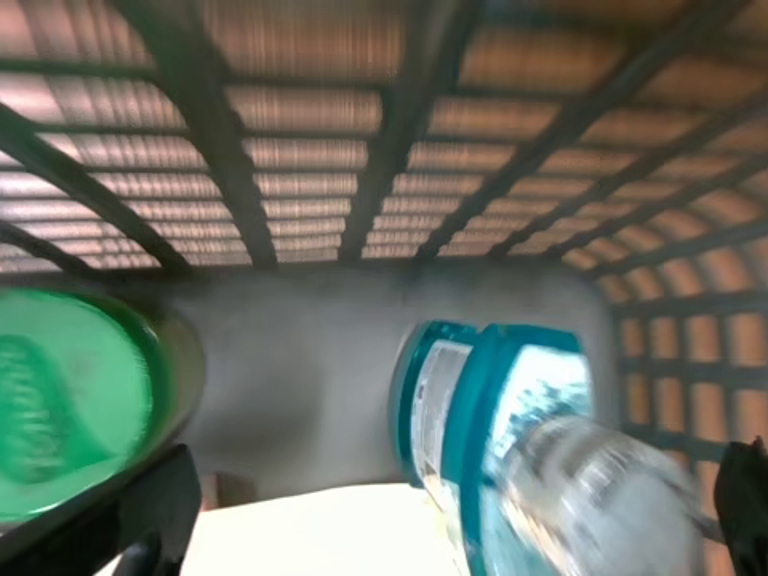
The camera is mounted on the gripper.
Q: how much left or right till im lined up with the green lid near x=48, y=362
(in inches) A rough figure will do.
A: 5 in left.
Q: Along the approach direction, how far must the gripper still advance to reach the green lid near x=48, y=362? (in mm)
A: About 52 mm.
